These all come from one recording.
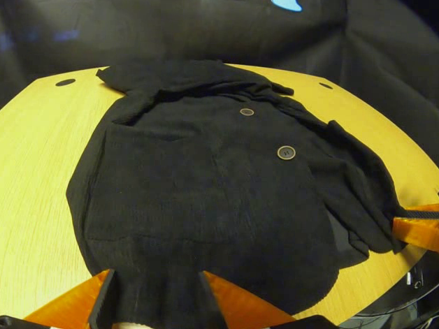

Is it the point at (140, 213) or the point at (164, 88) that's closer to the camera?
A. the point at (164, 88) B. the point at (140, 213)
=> B
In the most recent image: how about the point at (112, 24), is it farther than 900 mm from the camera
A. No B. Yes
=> A
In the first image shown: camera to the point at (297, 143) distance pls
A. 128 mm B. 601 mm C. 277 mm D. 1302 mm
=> C
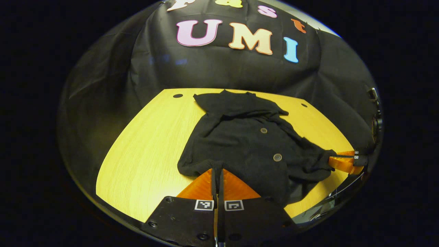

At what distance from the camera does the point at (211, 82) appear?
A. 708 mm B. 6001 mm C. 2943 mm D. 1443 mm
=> A
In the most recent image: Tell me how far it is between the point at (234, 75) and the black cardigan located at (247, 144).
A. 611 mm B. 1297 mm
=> A
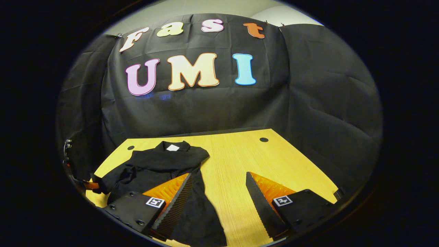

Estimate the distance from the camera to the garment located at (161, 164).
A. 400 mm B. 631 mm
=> A
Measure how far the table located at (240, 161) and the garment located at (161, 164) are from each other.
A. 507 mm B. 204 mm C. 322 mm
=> C
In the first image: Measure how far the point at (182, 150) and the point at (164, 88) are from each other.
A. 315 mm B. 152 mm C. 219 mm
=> B
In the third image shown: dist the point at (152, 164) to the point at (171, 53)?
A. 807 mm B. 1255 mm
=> A
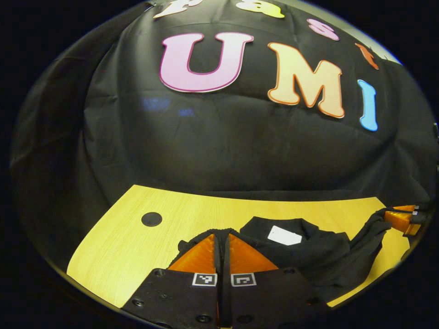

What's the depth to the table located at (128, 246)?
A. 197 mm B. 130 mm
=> A
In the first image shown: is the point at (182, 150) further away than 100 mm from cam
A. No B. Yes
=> B
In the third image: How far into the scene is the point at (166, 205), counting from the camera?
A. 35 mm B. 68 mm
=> B
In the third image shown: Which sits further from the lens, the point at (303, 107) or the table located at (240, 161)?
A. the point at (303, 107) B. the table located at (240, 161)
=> A
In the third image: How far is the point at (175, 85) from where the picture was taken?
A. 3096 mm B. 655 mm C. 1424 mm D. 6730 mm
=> B
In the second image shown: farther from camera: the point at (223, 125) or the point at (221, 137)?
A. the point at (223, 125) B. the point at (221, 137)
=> A
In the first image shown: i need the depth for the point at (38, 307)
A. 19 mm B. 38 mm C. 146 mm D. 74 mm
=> D
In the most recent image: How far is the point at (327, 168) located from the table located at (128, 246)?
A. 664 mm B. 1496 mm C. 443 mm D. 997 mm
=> A
